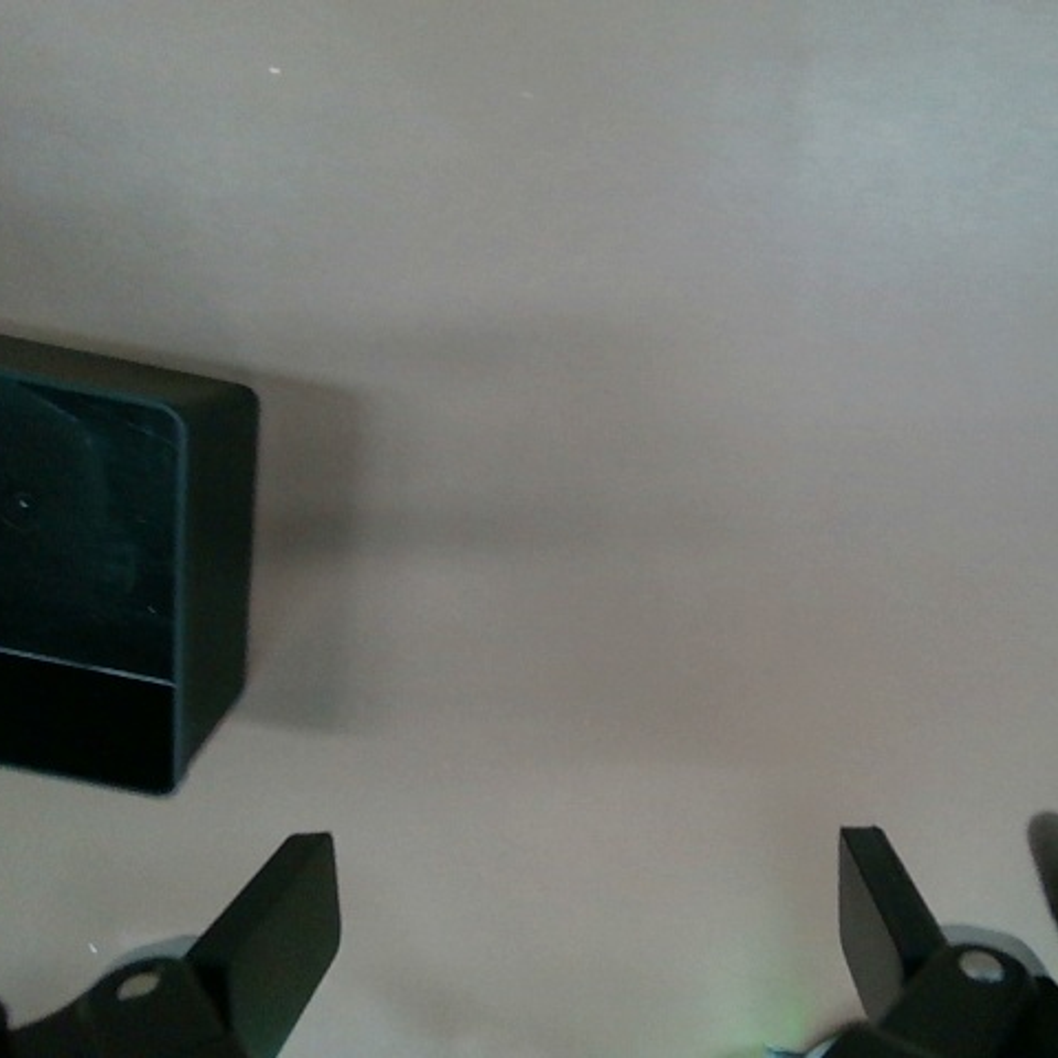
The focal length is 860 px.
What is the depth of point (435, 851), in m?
0.631
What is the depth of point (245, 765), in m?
0.614
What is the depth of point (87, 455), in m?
0.511
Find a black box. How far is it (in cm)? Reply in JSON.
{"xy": [93, 474], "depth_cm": 51.5}
